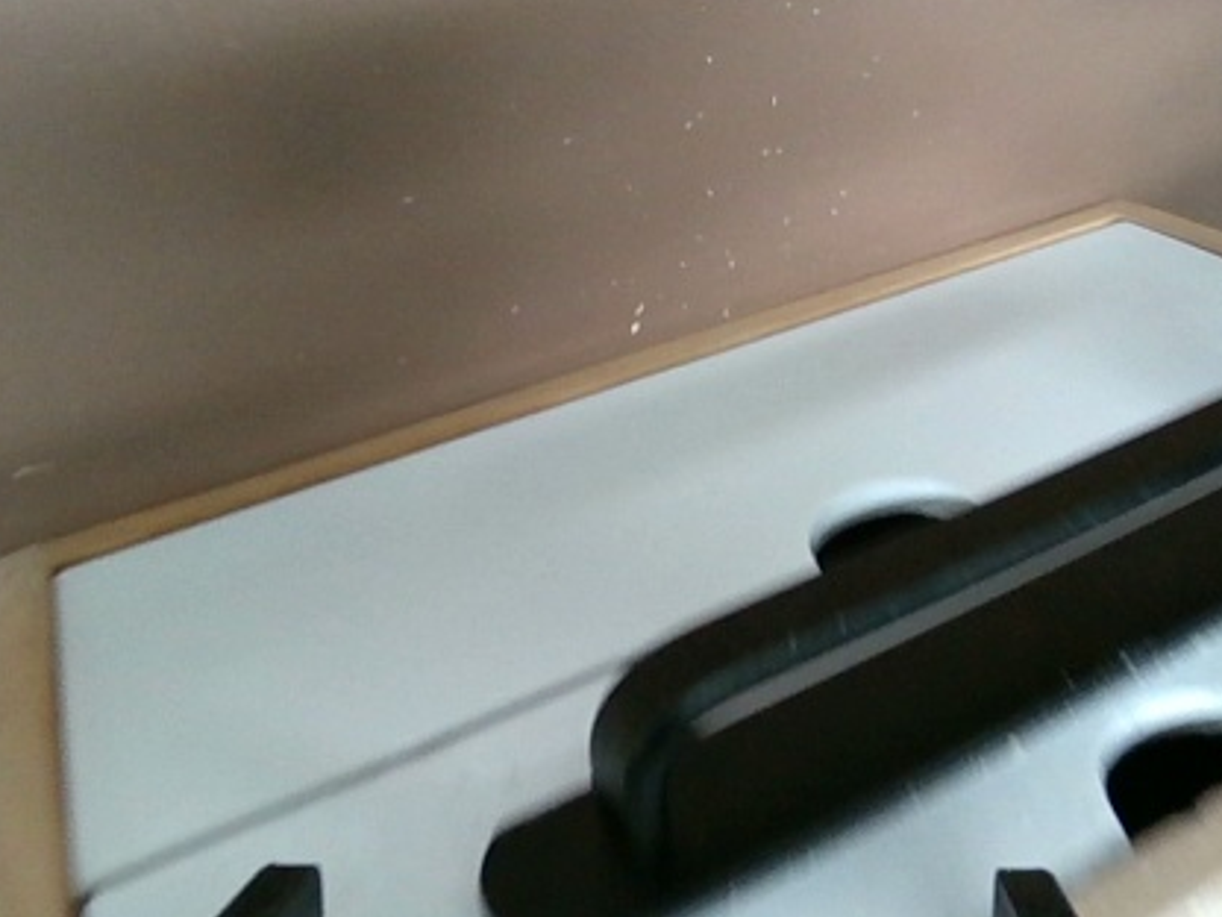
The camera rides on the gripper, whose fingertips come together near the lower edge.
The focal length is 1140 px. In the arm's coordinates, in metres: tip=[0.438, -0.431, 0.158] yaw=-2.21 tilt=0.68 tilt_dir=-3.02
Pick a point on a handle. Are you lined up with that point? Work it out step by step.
Handle: pixel (988, 624)
Going straight down, the gripper lands at: (604, 798)
Error right in the image ≈ 0.076 m
Error up in the image ≈ 0.004 m
Image right, in the arm's axes = (cos(yaw), sin(yaw)) = (cos(-2.21), sin(-2.21)) = (-0.597, -0.803)
Image up, in the arm's axes = (-sin(yaw), cos(yaw)) = (0.803, -0.597)
Move = error right × image right + error up × image up = 0.076 × (-0.597, -0.803) + 0.004 × (0.803, -0.597) = (-0.042, -0.063) m
Goal = tip + move = (0.438, -0.431) + (-0.042, -0.063) = (0.396, -0.494) m
Length of the move = √((-0.042)² + (-0.063)²) = 0.076 m
Lined up (within 0.02 m)? 0.076 ≥ 0.02, so no
